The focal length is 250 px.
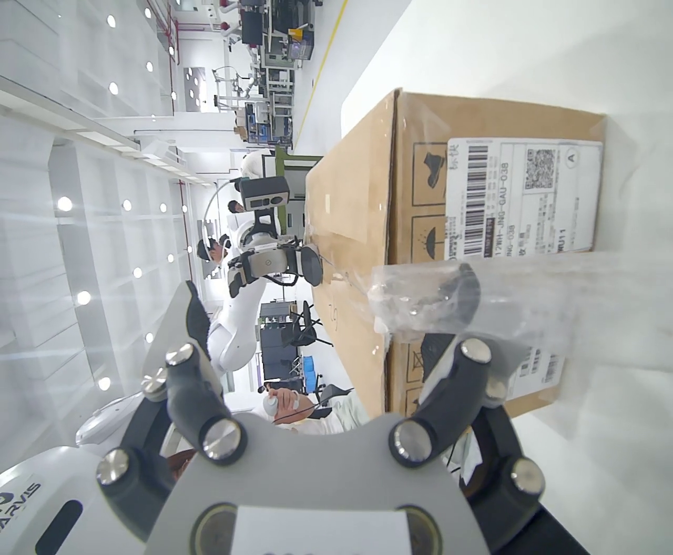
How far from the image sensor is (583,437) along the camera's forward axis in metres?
0.18

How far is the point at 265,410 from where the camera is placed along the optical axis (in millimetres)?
962

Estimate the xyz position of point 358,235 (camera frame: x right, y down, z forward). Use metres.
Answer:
(0.023, -0.025, 0.187)

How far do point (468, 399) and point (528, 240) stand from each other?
0.453 ft

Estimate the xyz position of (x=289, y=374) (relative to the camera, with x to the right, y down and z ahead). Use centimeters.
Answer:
(-73.0, 204.9, 481.8)

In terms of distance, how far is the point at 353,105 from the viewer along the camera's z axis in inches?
23.97

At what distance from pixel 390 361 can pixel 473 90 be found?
307 mm

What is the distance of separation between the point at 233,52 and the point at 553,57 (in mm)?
7370

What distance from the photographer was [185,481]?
49mm

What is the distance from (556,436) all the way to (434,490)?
0.27 metres

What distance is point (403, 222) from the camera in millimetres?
134

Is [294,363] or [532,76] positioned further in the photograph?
[294,363]

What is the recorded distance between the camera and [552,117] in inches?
5.43

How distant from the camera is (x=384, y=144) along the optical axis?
13.2cm

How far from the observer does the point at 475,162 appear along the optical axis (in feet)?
0.44

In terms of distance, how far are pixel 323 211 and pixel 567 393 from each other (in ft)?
0.96

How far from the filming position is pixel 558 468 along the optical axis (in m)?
0.20

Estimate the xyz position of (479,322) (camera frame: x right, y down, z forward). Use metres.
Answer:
(0.048, 0.017, 0.077)

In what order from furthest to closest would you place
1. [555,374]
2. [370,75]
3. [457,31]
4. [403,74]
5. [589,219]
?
[370,75] → [403,74] → [457,31] → [555,374] → [589,219]

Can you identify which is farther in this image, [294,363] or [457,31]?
[294,363]

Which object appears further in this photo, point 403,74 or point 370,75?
point 370,75

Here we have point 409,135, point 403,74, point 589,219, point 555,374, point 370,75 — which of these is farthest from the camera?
point 370,75

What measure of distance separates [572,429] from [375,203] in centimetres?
25.8
